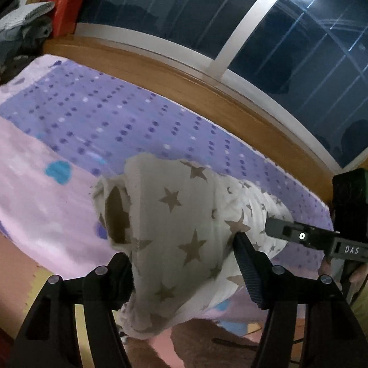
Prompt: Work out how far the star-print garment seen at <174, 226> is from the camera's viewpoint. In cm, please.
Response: 9.8 cm

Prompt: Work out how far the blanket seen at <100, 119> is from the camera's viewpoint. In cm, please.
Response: 28.9 cm

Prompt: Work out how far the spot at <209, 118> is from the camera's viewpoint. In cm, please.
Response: 43.0 cm

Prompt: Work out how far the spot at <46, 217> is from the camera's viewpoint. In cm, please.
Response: 16.3 cm

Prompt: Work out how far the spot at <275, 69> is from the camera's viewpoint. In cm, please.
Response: 37.9 cm

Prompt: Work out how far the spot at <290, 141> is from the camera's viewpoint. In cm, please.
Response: 43.3 cm

